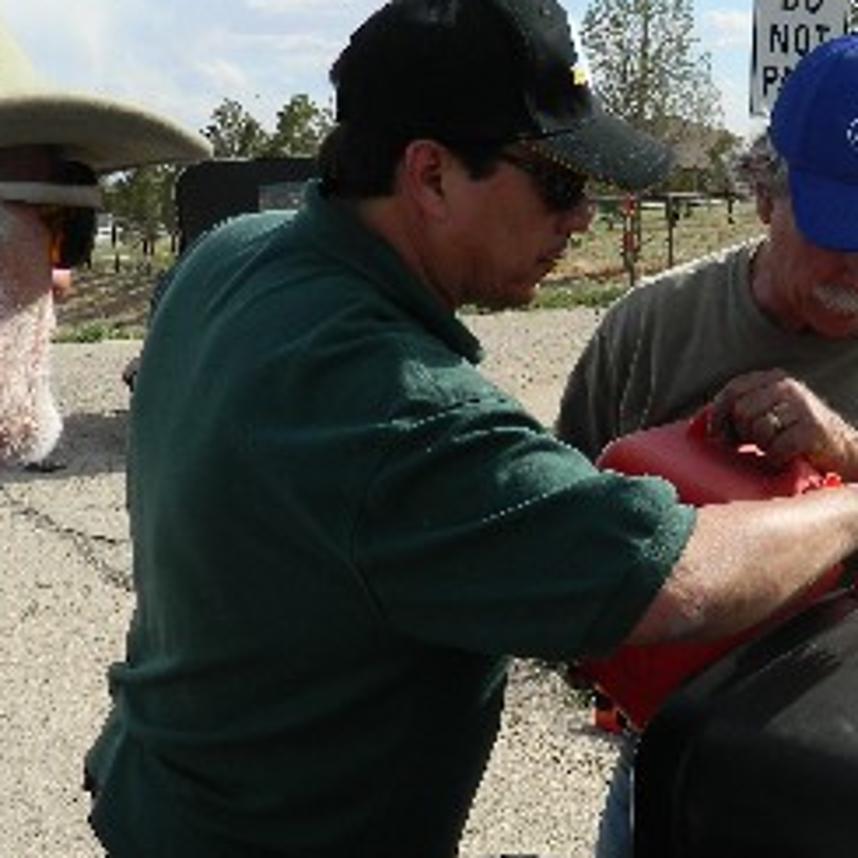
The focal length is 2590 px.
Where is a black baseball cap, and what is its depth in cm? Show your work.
Position in the image: (488, 78)
Endpoints: (355, 33), (670, 152)
Size in the image = sqrt((670 - 355)**2 + (152 - 33)**2) = 337 px
Physical size ~ 25.6 cm
Distance from the camera = focal length * physical size / size in the image = 2590 * 25.6 / 337 = 196.7 cm
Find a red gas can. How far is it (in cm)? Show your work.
Position in the image: (695, 485)
Endpoints: (642, 723), (730, 446)
Size in the image = sqrt((730 - 642)**2 + (723 - 446)**2) = 291 px
Physical size ~ 21.7 cm
Distance from the camera = focal length * physical size / size in the image = 2590 * 21.7 / 291 = 193.1 cm
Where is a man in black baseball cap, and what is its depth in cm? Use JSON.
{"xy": [383, 530], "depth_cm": 176.9}
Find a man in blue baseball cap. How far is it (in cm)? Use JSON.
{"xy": [828, 379], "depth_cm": 238.1}
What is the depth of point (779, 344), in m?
2.368
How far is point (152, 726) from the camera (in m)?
2.005
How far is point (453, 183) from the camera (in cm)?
196.2
